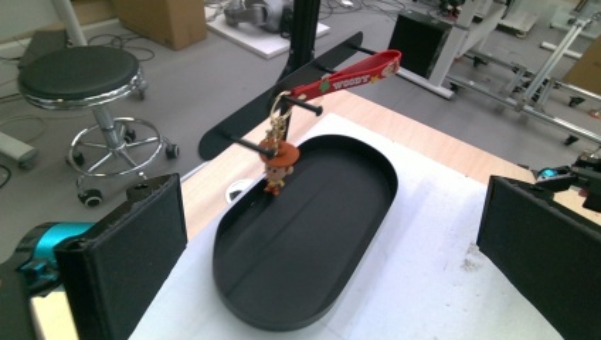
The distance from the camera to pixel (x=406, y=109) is 177.0 cm.
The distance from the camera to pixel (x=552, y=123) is 169.3 cm.
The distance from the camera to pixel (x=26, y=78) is 84.4 cm.
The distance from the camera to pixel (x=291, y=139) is 51.4 cm.
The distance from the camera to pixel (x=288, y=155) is 30.1 cm.
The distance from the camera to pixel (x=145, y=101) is 156.1 cm.
